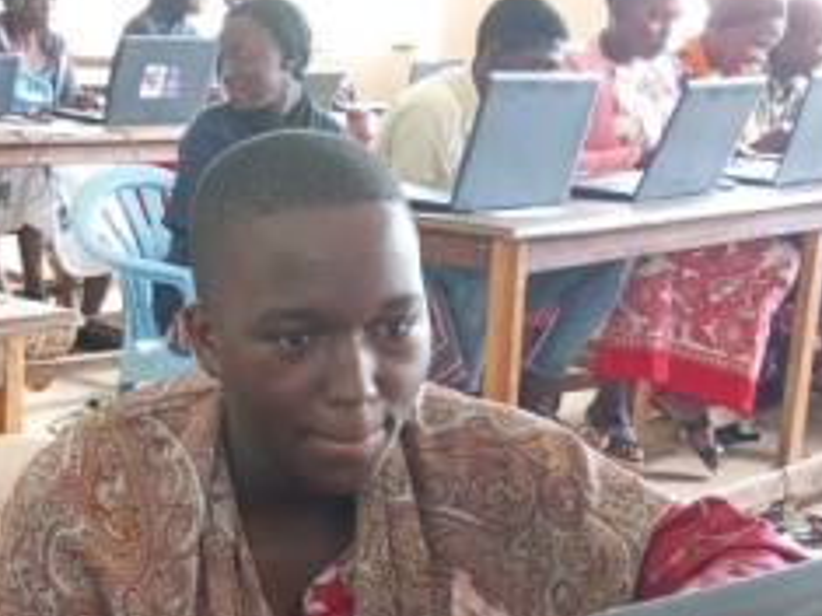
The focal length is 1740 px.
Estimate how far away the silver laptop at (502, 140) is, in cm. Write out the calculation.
Opposite edges: (407, 197), (599, 80)
Actual span ≈ 43.2 cm
Apparent span = √((599 − 407)² + (197 − 80)²) = 225 px
Depth = focal length × actual span ÷ apparent span = 1740 × 43.2 ÷ 225 = 334.1 cm
